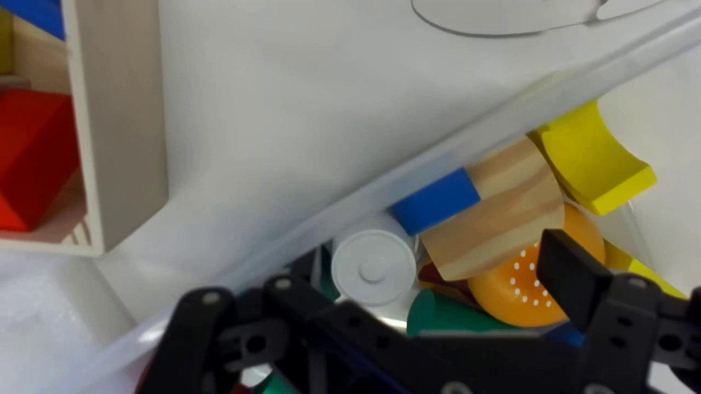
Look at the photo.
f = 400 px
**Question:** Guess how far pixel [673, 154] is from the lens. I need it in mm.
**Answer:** approximately 216 mm

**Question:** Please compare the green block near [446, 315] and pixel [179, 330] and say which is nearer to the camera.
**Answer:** pixel [179, 330]

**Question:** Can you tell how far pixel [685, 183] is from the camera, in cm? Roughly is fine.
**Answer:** approximately 22 cm

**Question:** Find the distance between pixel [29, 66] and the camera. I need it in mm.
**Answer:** approximately 196 mm

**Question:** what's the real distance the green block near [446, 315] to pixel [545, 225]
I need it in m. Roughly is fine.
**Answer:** approximately 0.07 m

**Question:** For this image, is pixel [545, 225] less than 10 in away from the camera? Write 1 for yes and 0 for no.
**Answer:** 1

